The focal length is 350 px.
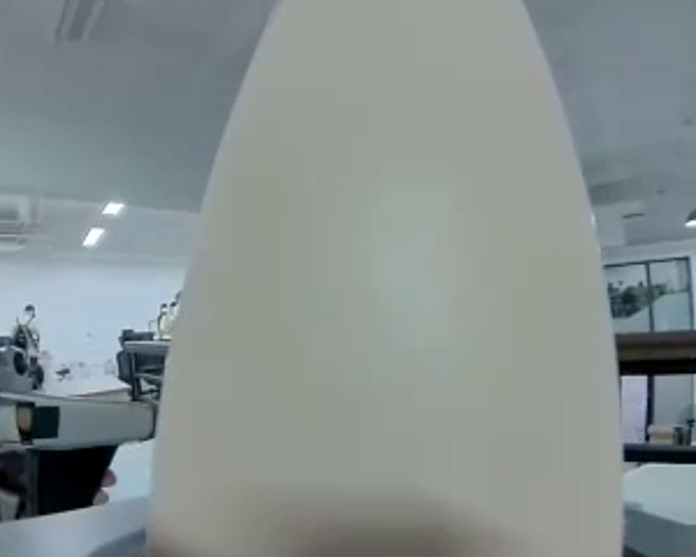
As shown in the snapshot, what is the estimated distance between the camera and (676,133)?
309.4cm

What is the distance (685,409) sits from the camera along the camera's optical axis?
4.247 metres

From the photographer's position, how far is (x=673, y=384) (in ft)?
14.733

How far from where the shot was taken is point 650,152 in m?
3.584

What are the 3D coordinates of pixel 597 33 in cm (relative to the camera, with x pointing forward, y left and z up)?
(231.8, -209.8, 220.5)

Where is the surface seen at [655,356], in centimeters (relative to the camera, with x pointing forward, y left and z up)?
(46.5, -52.7, -12.4)

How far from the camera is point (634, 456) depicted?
0.486 m

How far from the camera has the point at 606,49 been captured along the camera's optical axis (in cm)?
244.8

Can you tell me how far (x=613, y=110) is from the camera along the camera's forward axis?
10.353ft

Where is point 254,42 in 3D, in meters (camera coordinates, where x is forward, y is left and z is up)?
(2.307, 0.698, 1.709)

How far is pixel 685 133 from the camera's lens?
3023 mm

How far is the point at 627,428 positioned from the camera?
4.868 metres
